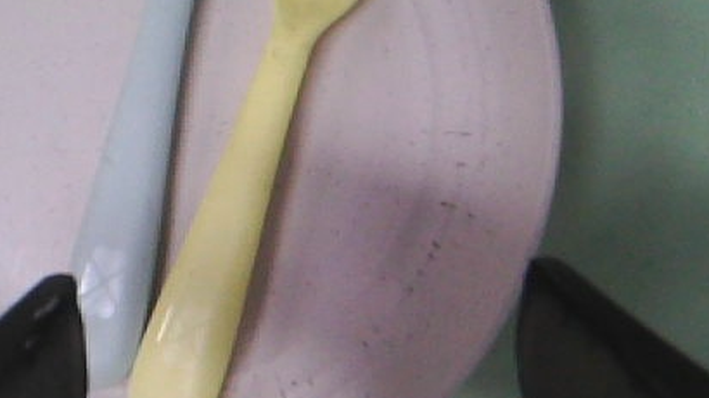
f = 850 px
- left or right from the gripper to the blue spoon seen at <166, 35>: left
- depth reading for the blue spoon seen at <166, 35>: 22 centimetres
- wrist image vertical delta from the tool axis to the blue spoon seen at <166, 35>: up: 1 centimetre
